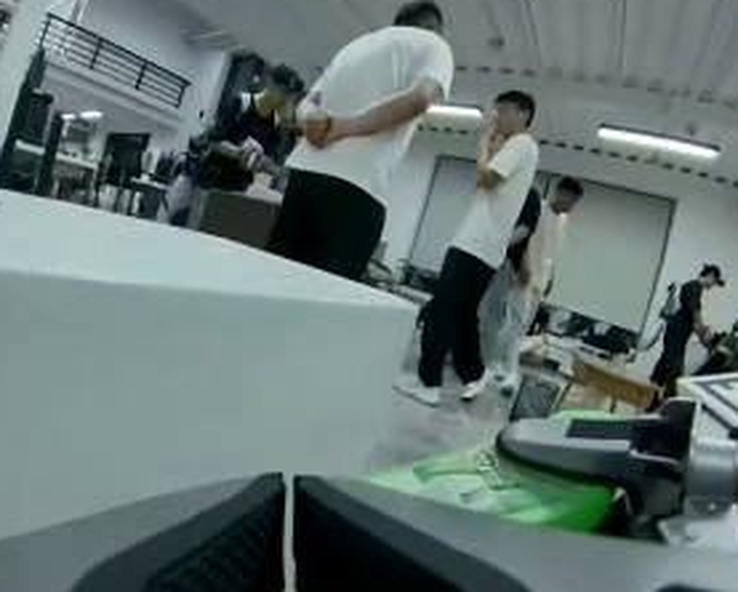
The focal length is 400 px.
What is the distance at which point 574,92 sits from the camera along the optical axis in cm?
376.4

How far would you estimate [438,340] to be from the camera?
2.27 meters

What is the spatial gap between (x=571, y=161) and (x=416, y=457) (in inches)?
212.02

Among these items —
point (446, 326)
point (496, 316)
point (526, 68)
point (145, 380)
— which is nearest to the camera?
point (145, 380)

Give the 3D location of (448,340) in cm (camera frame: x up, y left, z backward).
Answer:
(-24.6, -44.9, -228.6)

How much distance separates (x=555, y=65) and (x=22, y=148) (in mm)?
4822

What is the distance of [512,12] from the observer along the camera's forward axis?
297.1 centimetres

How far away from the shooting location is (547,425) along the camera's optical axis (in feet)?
0.76

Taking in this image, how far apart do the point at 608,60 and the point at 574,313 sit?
3454 millimetres

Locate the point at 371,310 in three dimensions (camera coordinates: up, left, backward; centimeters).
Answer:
(-2.4, -0.5, -66.3)

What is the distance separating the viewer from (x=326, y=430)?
0.67 metres

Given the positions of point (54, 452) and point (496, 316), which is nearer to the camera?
point (54, 452)

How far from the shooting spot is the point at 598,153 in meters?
5.23

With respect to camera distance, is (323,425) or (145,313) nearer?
(145,313)

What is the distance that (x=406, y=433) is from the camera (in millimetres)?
1713

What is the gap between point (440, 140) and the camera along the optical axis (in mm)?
5637

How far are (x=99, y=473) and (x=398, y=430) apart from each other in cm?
152.7

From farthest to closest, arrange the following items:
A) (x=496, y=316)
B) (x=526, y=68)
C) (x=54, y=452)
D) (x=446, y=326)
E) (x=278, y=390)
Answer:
(x=526, y=68), (x=496, y=316), (x=446, y=326), (x=278, y=390), (x=54, y=452)

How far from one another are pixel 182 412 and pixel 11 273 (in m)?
0.22

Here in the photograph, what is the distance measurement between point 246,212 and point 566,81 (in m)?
3.78

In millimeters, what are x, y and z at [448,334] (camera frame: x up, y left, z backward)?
(-215, -448, -2280)

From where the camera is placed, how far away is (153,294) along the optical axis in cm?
29.4

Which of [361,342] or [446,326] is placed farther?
[446,326]
